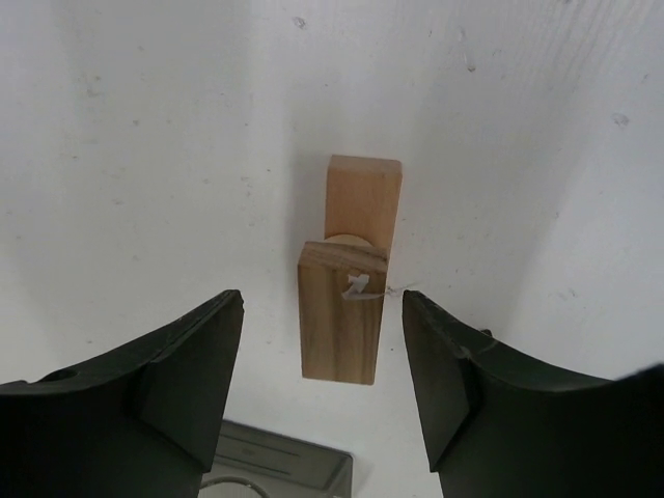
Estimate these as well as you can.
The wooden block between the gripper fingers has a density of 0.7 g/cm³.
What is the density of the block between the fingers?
0.7 g/cm³
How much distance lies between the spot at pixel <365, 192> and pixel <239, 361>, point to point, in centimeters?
15.0
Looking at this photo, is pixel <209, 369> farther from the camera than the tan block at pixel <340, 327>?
no
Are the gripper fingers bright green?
No, the gripper fingers are black.
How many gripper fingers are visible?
Two fingers.
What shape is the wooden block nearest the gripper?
It is a rectangular block.
